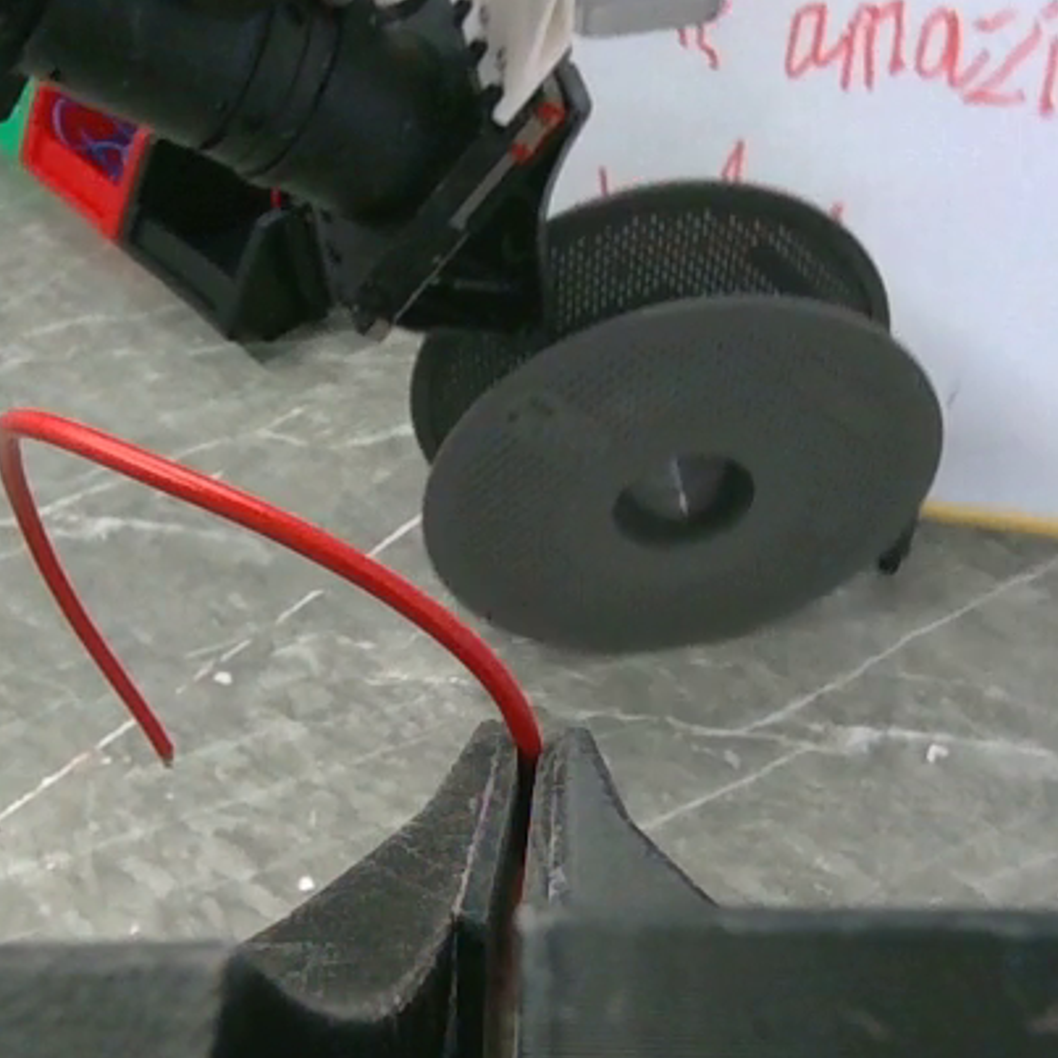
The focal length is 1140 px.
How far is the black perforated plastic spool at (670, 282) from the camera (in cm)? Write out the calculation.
Real size ≈ 16.5 cm
Edges: (417, 357), (845, 231)
Size in the image = sqrt((845 - 417)^2 + (357 - 231)^2) = 446 px
Depth = focal length * real size / size in the image = 1140 * 16.5 / 446 = 42.2 cm
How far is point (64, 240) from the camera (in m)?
0.72
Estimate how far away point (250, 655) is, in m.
0.53
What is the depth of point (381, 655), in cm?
52.4
